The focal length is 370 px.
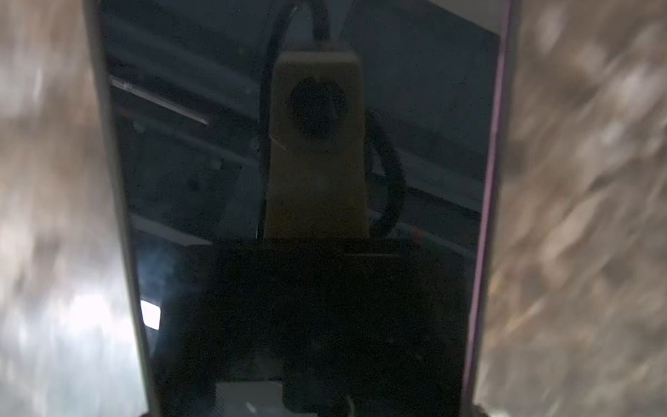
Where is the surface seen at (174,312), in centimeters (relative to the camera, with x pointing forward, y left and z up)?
(7.6, 3.4, -2.1)

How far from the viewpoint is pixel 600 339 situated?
0.326ft

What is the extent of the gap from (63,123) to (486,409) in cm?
12.4

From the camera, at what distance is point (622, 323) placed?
9.9 centimetres

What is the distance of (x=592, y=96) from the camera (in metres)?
0.085

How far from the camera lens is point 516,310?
0.095 m

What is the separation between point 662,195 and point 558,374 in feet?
0.159

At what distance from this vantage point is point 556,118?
85 millimetres

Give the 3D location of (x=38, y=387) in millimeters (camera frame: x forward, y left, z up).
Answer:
(91, 78, -44)

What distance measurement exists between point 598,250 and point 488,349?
3.5cm

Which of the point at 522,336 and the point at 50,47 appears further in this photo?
the point at 522,336

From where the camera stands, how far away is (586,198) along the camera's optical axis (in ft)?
0.296

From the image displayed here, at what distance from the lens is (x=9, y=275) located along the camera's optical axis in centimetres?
8.4

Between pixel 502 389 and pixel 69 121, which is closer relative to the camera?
pixel 69 121

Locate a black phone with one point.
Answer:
[299,132]

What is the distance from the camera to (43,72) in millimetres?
75

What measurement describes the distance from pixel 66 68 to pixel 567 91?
0.108 meters
